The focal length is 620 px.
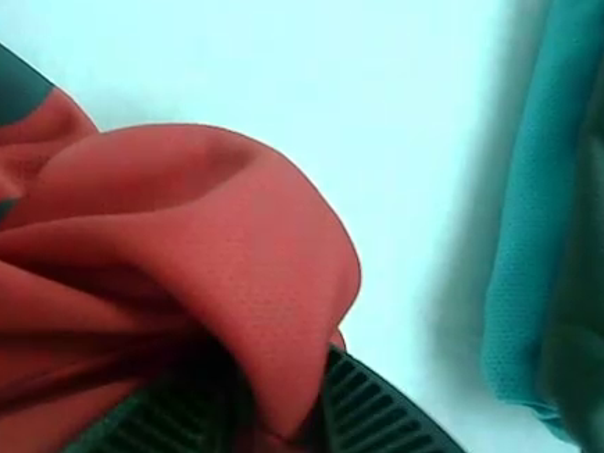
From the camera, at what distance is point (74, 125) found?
0.146 meters

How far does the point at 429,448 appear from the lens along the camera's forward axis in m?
0.092

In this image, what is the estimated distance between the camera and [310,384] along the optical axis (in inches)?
4.34

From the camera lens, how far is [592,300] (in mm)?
129

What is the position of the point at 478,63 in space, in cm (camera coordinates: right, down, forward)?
(5.0, -4.6, 17.9)

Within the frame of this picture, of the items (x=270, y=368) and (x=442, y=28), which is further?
(x=442, y=28)

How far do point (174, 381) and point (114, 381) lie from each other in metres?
0.019

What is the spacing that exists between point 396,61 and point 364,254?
5.5 cm

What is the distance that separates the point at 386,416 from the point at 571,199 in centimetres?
7.6

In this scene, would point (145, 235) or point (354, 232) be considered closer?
point (145, 235)

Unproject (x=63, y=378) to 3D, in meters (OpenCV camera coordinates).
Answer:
(-0.047, 0.030, 0.123)

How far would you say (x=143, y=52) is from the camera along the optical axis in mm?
168

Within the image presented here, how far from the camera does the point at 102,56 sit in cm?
16.6

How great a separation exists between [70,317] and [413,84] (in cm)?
11.0

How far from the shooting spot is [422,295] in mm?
164

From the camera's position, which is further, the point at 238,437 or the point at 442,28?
the point at 442,28

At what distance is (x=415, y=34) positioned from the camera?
178mm

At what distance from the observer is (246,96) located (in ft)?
0.554

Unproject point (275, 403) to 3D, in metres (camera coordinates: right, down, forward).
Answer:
(-0.005, 0.031, 0.108)

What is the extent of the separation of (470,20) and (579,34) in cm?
3.0

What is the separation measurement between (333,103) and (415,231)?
4.1 cm
